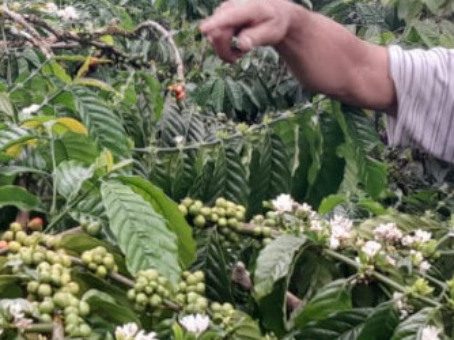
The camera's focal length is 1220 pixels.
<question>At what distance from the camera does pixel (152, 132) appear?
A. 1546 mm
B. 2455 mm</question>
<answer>B.</answer>
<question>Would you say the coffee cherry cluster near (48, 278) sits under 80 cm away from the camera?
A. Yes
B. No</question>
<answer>B.</answer>
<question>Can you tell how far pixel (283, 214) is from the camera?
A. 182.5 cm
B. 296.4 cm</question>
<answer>A.</answer>
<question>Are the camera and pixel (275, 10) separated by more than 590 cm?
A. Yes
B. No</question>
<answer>B.</answer>
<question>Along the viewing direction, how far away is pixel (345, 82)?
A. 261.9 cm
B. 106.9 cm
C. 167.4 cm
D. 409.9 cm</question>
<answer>A.</answer>
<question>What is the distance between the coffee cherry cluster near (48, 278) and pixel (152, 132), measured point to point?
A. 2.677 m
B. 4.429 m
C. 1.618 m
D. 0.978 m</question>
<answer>D.</answer>
